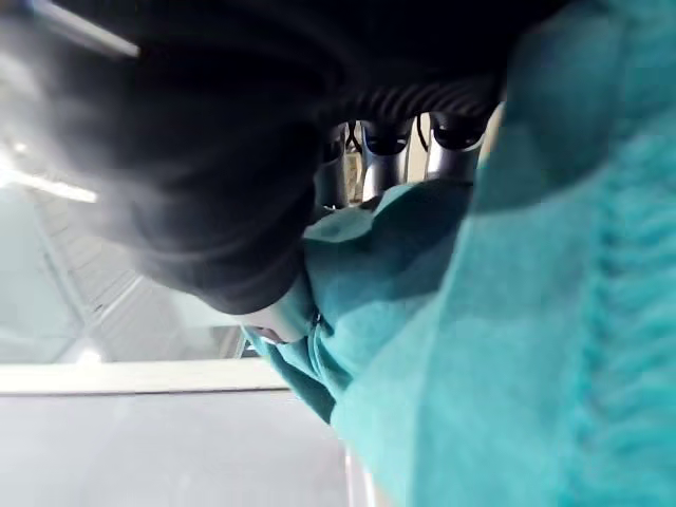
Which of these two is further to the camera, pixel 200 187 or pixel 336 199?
pixel 336 199

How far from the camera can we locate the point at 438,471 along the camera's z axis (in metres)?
0.062

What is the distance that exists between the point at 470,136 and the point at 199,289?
0.111 meters

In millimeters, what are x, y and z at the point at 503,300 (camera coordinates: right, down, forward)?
(33, 6, 61)

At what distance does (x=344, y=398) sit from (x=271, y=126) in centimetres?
7.8

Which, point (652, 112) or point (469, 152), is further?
point (469, 152)

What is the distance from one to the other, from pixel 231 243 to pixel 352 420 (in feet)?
0.199

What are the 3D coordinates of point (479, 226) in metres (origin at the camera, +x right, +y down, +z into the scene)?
(0.031, -0.009, 0.066)

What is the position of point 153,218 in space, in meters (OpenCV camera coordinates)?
(-0.035, -0.011, 0.069)

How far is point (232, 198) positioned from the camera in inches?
2.71

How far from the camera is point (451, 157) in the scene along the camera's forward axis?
13.3cm

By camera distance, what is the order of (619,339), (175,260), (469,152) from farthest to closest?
(469,152) > (175,260) > (619,339)

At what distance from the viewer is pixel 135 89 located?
51 millimetres

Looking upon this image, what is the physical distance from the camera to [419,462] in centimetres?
6.4

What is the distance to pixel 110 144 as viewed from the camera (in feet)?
0.182

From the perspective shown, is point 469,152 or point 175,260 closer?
point 175,260

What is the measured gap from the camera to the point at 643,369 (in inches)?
1.87

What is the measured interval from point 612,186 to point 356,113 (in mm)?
55

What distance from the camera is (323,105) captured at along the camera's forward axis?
0.231 ft

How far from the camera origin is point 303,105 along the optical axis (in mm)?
64

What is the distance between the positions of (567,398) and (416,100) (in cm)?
7.0

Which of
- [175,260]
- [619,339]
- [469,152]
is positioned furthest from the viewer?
[469,152]

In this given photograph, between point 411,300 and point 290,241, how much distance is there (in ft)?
0.114
